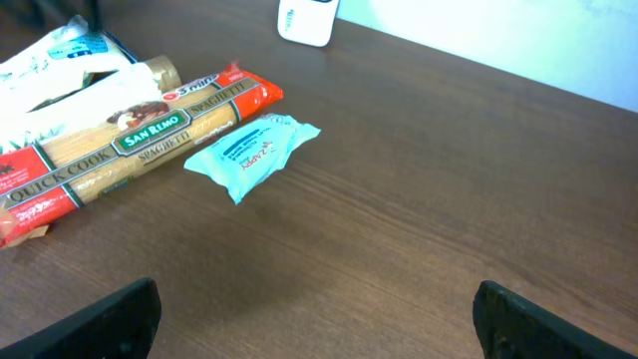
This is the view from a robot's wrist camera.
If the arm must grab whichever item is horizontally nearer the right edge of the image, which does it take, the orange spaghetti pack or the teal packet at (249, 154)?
The teal packet
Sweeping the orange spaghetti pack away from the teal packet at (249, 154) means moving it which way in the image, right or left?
Left
